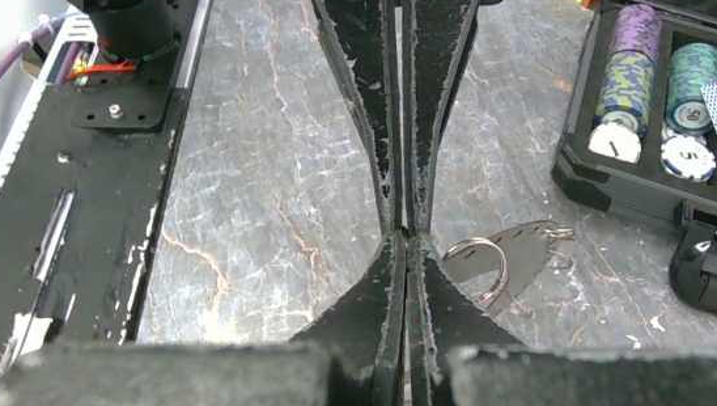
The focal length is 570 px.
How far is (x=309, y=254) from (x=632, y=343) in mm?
231

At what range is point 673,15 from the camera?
0.479 m

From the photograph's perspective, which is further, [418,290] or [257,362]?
[418,290]

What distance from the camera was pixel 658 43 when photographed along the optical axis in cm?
45.6

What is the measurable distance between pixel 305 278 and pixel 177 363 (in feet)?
1.212

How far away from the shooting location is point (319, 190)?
44.1 centimetres

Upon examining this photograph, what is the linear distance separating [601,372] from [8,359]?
0.414 meters

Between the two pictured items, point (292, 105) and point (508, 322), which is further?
point (292, 105)

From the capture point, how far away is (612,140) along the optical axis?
1.318 feet

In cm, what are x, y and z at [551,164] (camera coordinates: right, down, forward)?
(15.9, -3.2, 45.2)

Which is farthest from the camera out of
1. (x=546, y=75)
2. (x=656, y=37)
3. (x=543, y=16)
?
(x=543, y=16)

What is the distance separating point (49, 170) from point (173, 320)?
6.44 inches

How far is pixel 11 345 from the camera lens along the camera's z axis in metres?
0.375

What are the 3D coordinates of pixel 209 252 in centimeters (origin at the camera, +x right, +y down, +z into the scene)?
(-10.4, 3.4, 41.4)

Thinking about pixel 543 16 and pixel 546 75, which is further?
pixel 543 16

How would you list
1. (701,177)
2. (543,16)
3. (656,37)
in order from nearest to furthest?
(701,177)
(656,37)
(543,16)

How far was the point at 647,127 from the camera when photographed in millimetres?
396

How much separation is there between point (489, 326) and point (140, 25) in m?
0.467

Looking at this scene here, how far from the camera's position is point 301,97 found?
495 millimetres

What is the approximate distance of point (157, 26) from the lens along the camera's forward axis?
0.487 metres

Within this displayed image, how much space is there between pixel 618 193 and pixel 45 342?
0.394 metres

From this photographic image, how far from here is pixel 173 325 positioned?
38.5 cm

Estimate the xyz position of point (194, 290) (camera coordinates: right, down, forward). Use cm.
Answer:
(-11.0, 5.8, 39.8)
